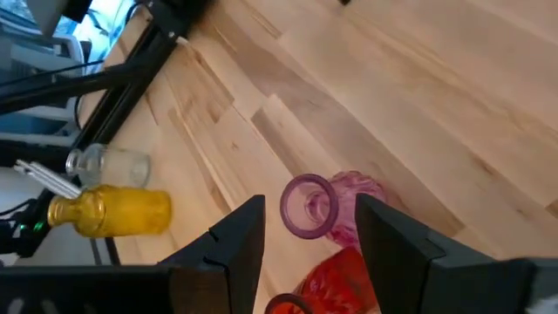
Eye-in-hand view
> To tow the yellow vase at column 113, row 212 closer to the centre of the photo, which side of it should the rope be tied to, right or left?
Right
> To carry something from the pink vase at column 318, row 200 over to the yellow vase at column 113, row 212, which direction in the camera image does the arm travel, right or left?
Left
